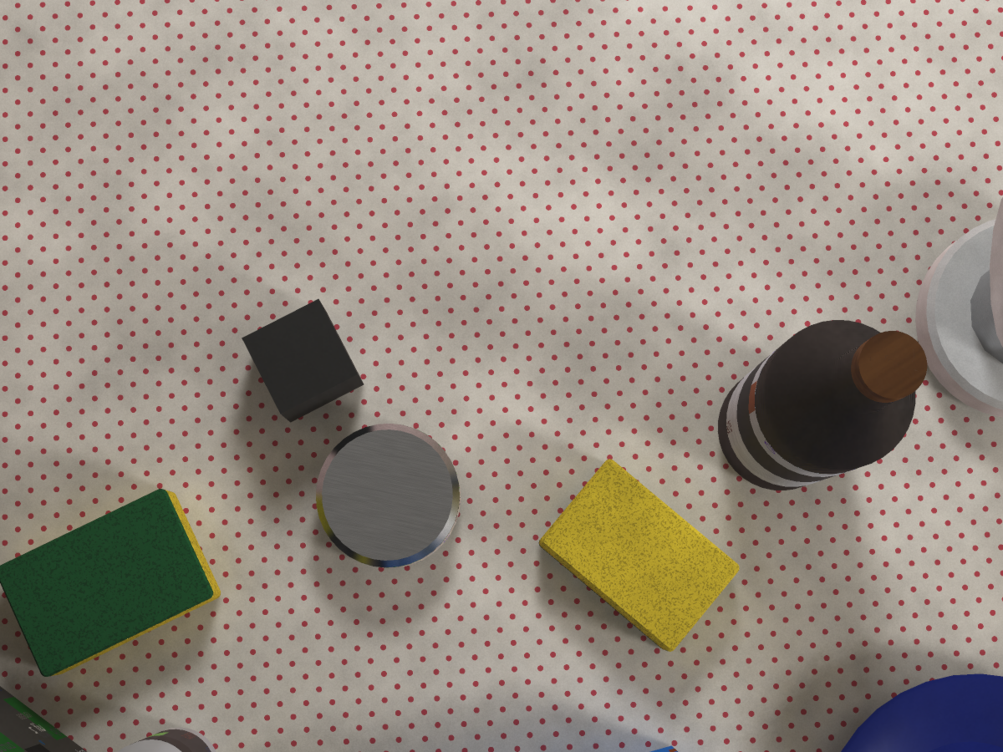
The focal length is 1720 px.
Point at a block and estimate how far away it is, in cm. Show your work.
Position in the image: (302, 361)
Endpoints: (280, 318), (324, 404)
Size in the image = sqrt((324 - 280)^2 + (404 - 318)^2) = 97 px
Physical size: about 5.9 cm
Distance = focal length * physical size / size in the image = 1720 * 5.9 / 97 = 104.6 cm
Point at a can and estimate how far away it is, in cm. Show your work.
Position in the image: (388, 495)
Endpoints: (316, 495), (460, 495)
Size in the image = 460 - 316 = 144 px
Physical size: about 8.4 cm
Distance = focal length * physical size / size in the image = 1720 * 8.4 / 144 = 100.3 cm
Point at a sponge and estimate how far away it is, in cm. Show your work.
Position in the image: (108, 582)
Endpoints: (19, 625), (196, 540)
Size in the image = sqrt((196 - 19)^2 + (625 - 540)^2) = 196 px
Physical size: about 11.2 cm
Distance = focal length * physical size / size in the image = 1720 * 11.2 / 196 = 98.3 cm
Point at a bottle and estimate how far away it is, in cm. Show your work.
Position in the image: (822, 404)
Endpoints: (799, 331), (846, 471)
Size in the image = sqrt((846 - 799)^2 + (471 - 331)^2) = 148 px
Physical size: about 7.4 cm
Distance = focal length * physical size / size in the image = 1720 * 7.4 / 148 = 86.0 cm
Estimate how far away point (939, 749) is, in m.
1.027
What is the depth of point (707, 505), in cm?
104.8
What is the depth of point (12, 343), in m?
1.058
